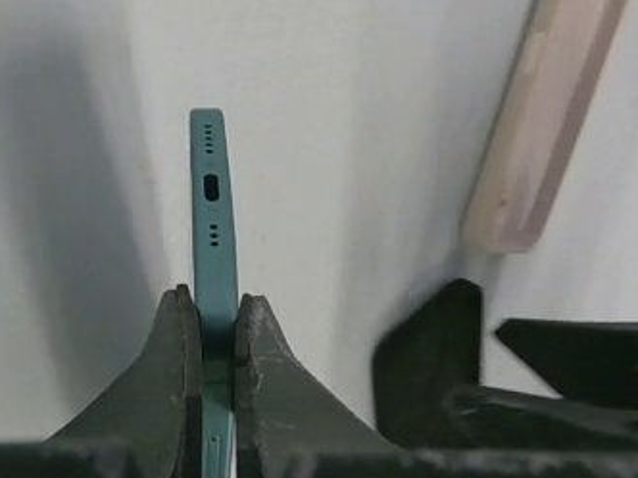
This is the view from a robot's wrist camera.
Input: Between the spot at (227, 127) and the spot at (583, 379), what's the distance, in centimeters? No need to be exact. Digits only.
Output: 26
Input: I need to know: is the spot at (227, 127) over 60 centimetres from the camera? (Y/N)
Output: N.
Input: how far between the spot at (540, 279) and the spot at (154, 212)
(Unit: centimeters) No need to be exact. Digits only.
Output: 32
